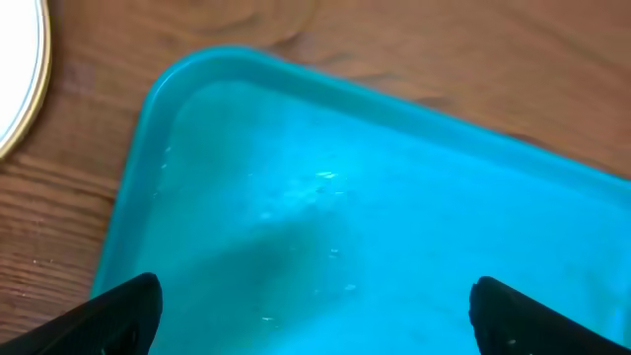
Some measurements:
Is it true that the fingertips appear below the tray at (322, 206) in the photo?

yes

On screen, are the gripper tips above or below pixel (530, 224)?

below

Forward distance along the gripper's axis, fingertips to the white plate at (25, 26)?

~10.3 cm

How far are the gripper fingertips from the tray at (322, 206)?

~11.0 cm

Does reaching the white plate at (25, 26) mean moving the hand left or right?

left

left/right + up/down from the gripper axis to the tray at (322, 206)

right by 0.4 cm; down by 3.3 cm

